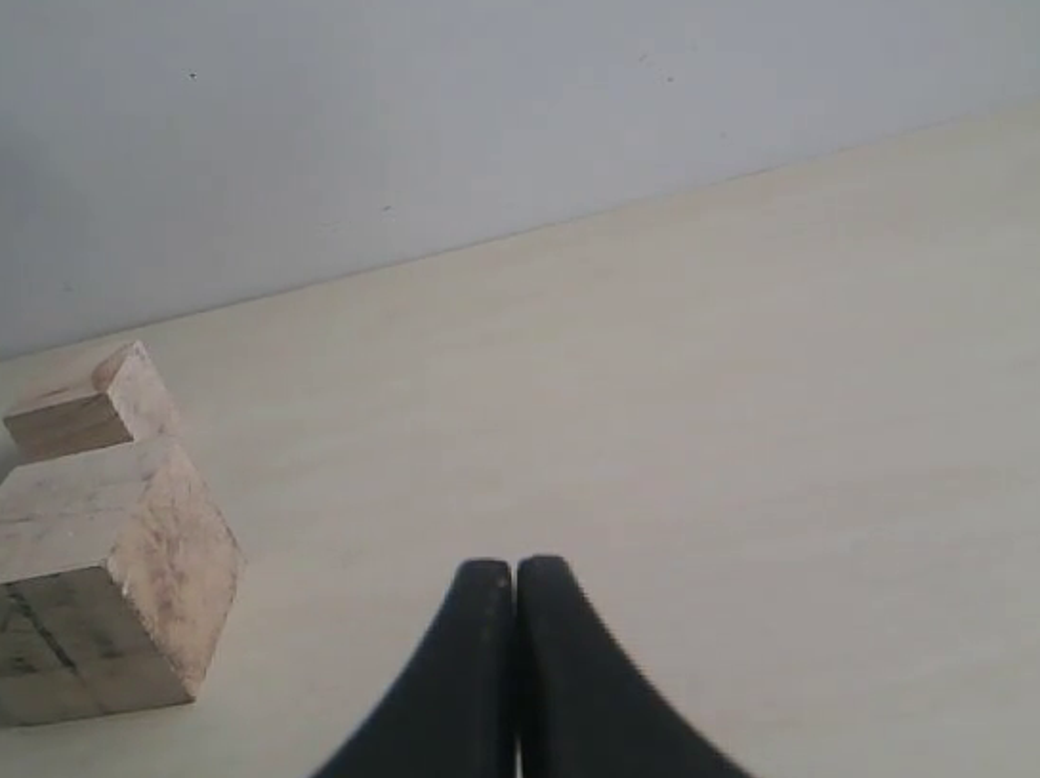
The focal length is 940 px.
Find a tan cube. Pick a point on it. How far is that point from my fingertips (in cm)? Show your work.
Where the fingertips would meet: at (511, 631), depth ~ 12.0 cm
Tan cube: at (84, 595), depth ~ 35.1 cm
Forward = object depth - fingertip depth = 35.1 - 12.0 = 23.1 cm
Right of the fingertips ~ -15.5 cm
Down from the fingertips ~ 5.1 cm
Distance = sqrt(forward**2 + right**2 + down**2) = sqrt(23.1**2 + (-15.5)**2 + 5.1**2) = 28.3 cm
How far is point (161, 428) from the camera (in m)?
0.541
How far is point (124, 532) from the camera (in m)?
0.359
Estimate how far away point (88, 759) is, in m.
0.371
